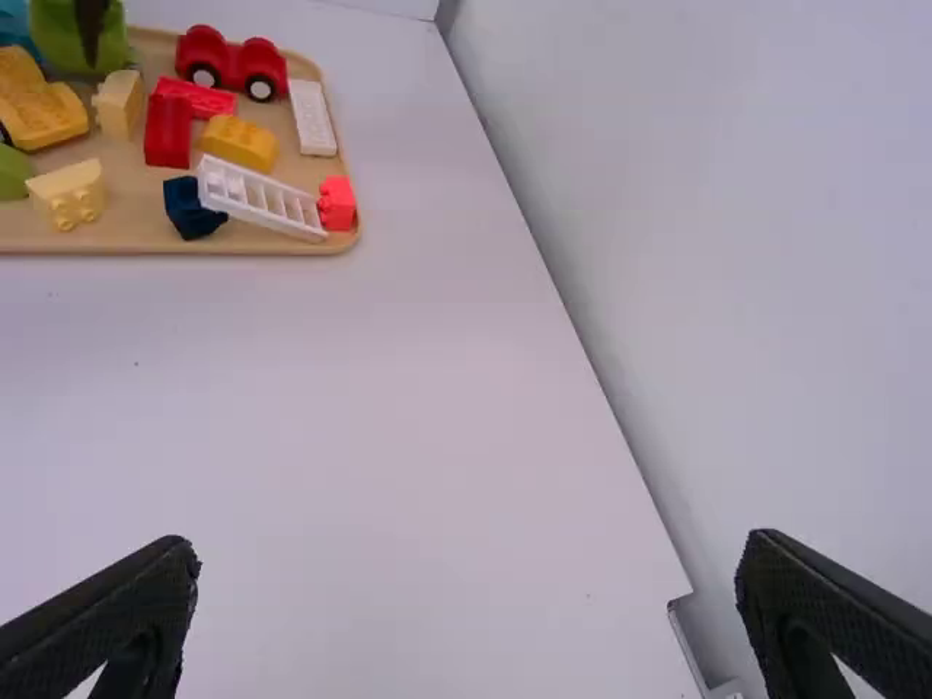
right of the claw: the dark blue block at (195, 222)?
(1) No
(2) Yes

(1) No

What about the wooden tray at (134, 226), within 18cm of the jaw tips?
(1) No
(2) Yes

(1) No

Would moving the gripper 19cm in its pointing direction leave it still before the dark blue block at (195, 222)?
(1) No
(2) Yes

(2) Yes

